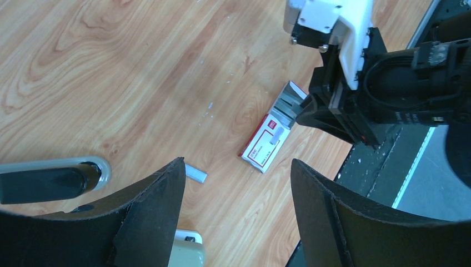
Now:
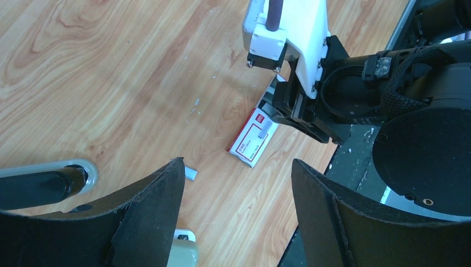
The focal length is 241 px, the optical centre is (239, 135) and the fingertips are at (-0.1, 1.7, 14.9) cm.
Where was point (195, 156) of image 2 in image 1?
[206, 159]
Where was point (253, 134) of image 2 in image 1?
[265, 140]
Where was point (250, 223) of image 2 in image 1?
[256, 228]
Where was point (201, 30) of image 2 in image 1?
[218, 35]
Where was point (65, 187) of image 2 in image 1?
[81, 183]
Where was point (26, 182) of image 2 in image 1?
[43, 176]
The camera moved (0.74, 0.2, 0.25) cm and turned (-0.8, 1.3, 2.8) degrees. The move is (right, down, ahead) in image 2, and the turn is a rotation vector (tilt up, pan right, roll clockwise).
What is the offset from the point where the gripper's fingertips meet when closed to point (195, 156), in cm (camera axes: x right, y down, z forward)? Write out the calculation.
Match in image 1: (206, 159)
Lens distortion: small
With the camera's turn undone = (206, 159) rotated by (0.8, -1.3, -2.8) degrees = (202, 157)
Shift in x = 202 - 195 = 7 px, too small to triangulate
Depth ≈ 29.4 cm
Right of the camera = (x - centre x) × depth / focal length = (195 - 239) × 29.4 / 241 = -5.4 cm
Down from the camera = (y - centre y) × depth / focal length = (156 - 135) × 29.4 / 241 = 2.6 cm
From the fingertips = (right, down, depth) - fingertips = (-5.4, 2.6, 29.4) - (-0.1, 1.7, 14.9) = (-5.3, 0.9, 14.5) cm
If I closed now, would that point be between the fingertips? no
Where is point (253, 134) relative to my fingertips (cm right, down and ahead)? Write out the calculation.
Match in image 1: (265, 140)
Lens distortion: small
With the camera's turn undone = (265, 140) rotated by (0.8, -1.3, -2.8) degrees = (260, 135)
Shift in x = 260 - 253 = 7 px, too small to triangulate
Depth ≈ 30.5 cm
Right of the camera = (x - centre x) × depth / focal length = (253 - 239) × 30.5 / 241 = 1.8 cm
Down from the camera = (y - centre y) × depth / focal length = (134 - 135) × 30.5 / 241 = -0.1 cm
From the fingertips = (right, down, depth) - fingertips = (1.8, -0.1, 30.5) - (-0.1, 1.7, 14.9) = (1.9, -1.8, 15.6) cm
If I closed now, would that point be between the fingertips? no
